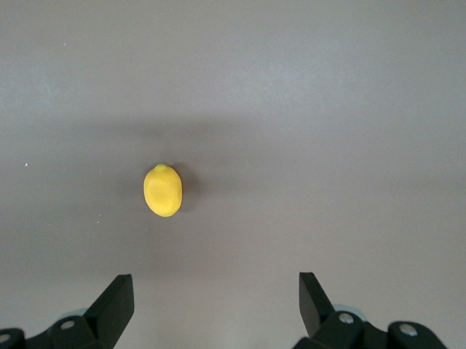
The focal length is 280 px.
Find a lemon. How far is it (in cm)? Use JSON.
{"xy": [162, 182], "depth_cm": 45.2}
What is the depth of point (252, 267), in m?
0.547
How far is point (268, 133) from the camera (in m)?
0.483
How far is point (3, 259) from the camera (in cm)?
54.9
